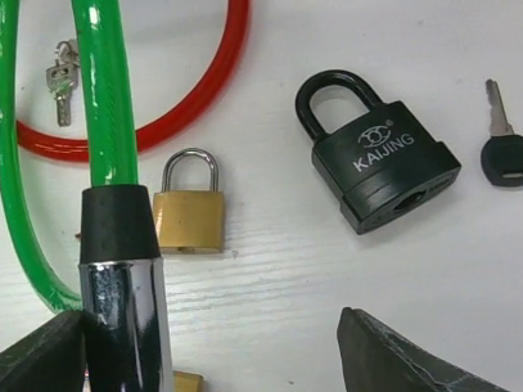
For the black padlock seen at (x=383, y=169), the width is 54mm.
